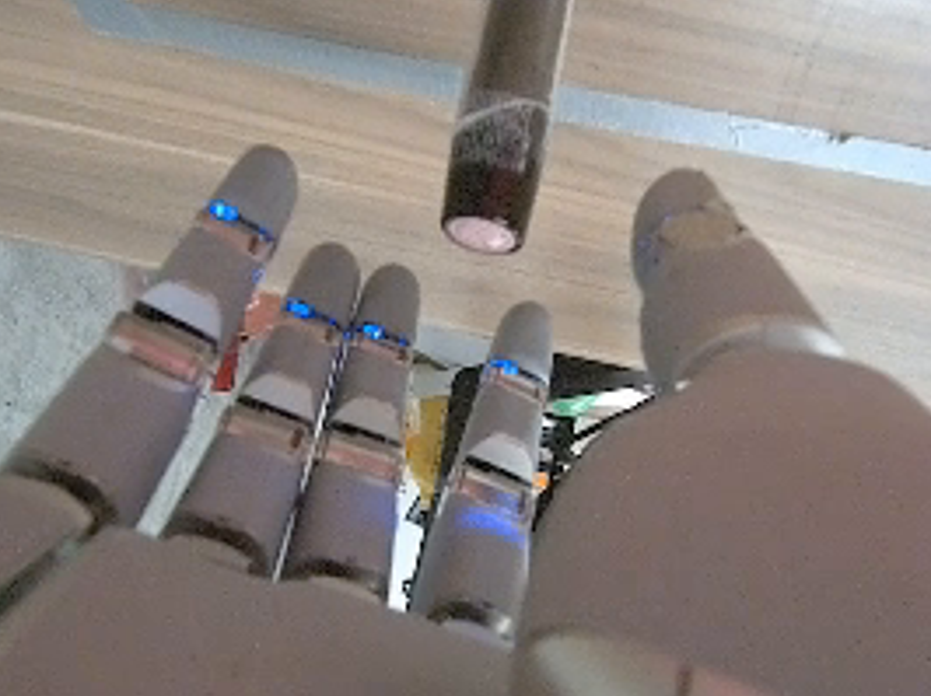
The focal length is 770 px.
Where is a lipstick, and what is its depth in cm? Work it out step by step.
Position in the image: (505, 57)
Opposite edges: (476, 51), (559, 66)
Size in the image = sqrt((559 - 476)^2 + (66 - 51)^2) = 84 px
True size ≈ 1.7 cm
Distance from the camera = focal length * true size / size in the image = 770 * 1.7 / 84 = 15.6 cm
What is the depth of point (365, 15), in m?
0.223
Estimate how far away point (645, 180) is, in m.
0.274
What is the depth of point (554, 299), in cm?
39.8
